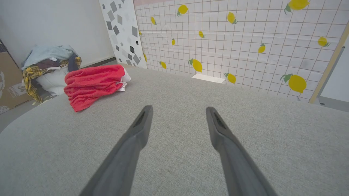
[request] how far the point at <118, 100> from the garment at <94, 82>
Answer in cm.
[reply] 7.4 cm.
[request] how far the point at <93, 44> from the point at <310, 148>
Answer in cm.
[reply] 216.0 cm.
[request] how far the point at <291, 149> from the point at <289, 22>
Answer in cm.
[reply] 65.0 cm.
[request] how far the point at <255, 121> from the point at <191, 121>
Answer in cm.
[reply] 12.0 cm.
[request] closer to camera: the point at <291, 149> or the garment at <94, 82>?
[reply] The point at <291, 149>.
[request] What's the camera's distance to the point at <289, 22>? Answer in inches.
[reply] 22.8 in.
